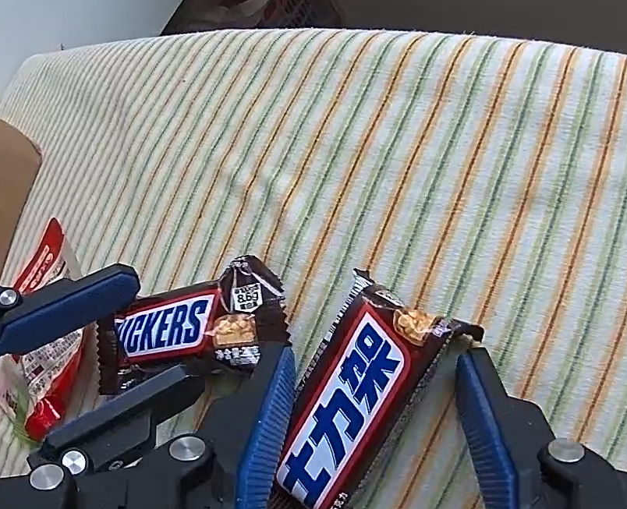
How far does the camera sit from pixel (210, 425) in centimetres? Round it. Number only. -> 9
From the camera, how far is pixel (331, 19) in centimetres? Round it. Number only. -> 76
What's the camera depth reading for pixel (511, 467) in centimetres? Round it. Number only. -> 7
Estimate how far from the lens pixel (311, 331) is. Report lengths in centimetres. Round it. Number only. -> 15
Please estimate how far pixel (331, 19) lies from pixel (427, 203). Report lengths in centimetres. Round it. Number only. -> 73
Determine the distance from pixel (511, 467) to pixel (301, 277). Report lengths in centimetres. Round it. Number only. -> 9
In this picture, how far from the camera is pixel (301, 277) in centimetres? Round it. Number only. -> 15
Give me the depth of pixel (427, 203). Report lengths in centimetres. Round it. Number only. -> 14
